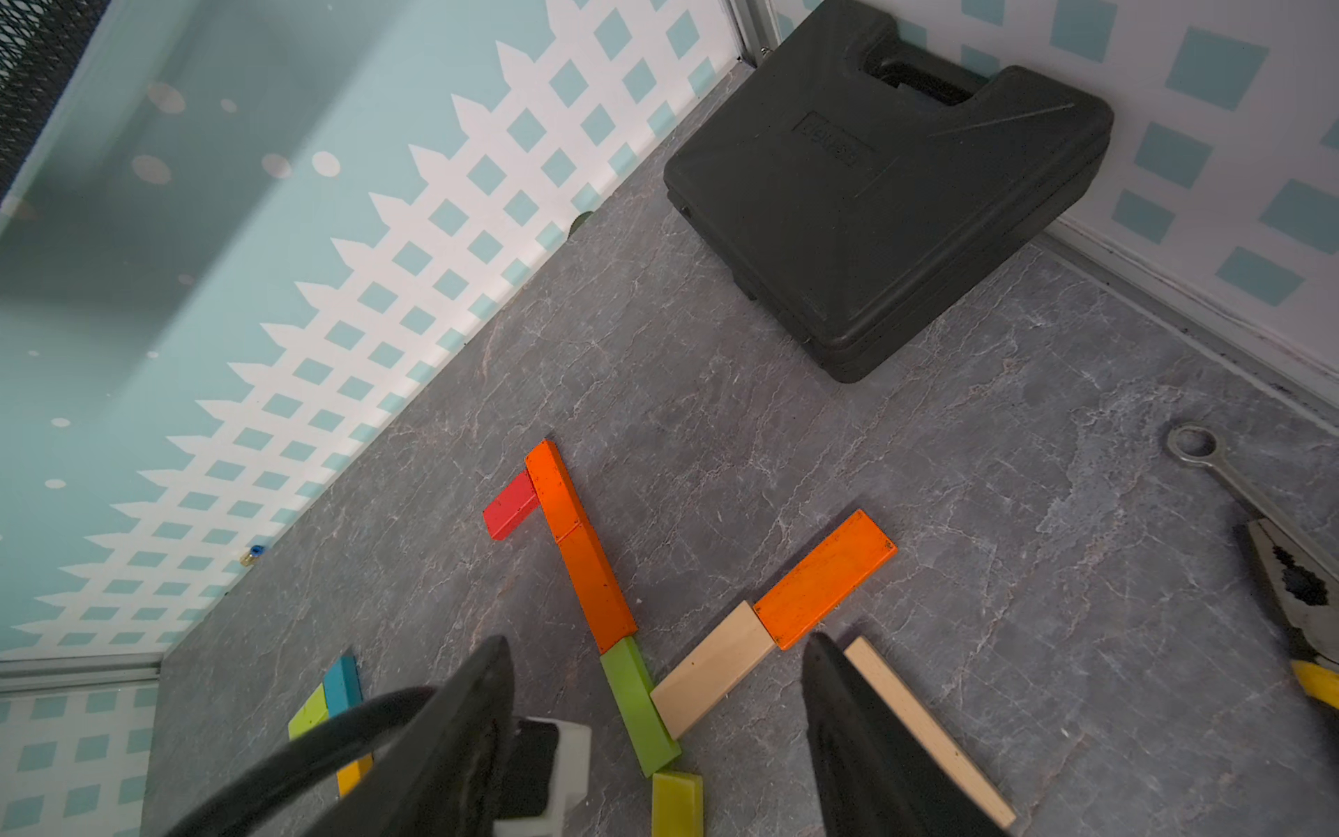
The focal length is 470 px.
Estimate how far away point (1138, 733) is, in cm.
21.2
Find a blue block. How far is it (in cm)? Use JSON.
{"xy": [341, 678], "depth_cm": 47.0}
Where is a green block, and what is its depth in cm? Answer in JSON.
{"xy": [625, 669], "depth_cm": 33.0}
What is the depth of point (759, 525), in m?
0.328
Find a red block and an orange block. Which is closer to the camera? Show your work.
Red block: pixel (509, 510), depth: about 43.1 cm
Orange block: pixel (858, 547), depth: about 28.0 cm
Depths: 28.0 < 43.1
Answer: orange block
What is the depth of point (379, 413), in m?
0.643
